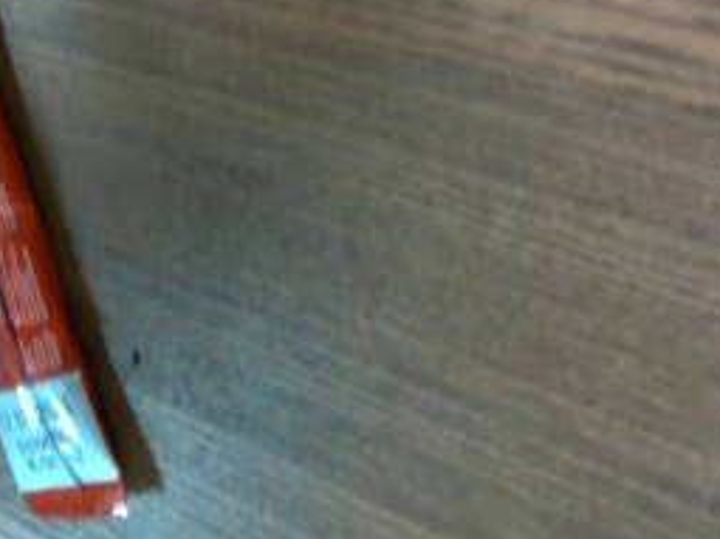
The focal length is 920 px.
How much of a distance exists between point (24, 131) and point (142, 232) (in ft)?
0.120

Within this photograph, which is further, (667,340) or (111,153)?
(111,153)

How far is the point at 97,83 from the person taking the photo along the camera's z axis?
0.598ft

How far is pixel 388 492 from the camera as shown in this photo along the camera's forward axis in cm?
17.7

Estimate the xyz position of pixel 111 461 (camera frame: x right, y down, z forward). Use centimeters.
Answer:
(-5.3, 4.1, 19.0)

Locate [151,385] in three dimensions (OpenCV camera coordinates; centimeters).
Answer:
(-4.4, 2.5, 19.0)

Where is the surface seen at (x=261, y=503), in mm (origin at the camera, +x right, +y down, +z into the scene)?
(-20, 48, 186)

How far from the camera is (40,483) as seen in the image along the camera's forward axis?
0.645ft

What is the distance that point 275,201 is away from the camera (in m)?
0.174

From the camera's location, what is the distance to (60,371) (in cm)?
18.8

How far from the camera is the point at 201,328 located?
7.23 inches

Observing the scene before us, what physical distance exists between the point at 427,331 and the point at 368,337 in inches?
0.43

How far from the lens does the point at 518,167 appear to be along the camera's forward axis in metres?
0.160

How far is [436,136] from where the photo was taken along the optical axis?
0.163m

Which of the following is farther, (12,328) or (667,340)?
(12,328)

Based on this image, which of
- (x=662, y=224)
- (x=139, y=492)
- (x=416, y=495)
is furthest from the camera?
(x=139, y=492)

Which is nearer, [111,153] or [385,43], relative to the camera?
[385,43]

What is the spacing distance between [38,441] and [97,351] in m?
0.025

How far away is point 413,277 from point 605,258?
3.1cm

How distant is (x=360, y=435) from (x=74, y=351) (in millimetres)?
63

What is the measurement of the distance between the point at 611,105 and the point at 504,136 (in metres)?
0.016

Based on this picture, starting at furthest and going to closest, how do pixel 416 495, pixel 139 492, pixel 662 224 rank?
pixel 139 492 > pixel 416 495 > pixel 662 224

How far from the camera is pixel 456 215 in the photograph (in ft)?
0.538
